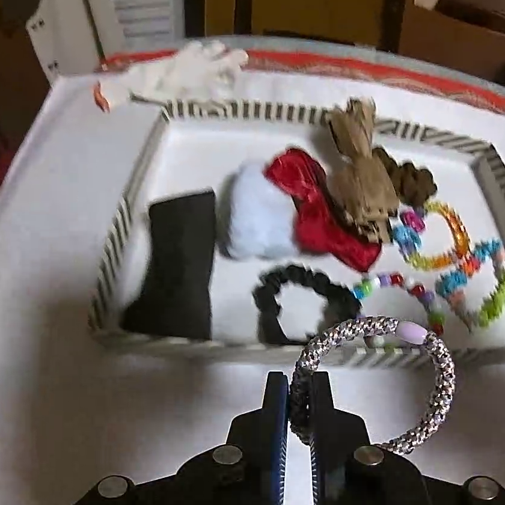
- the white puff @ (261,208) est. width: 0.045 meters
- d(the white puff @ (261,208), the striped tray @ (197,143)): 0.129 meters
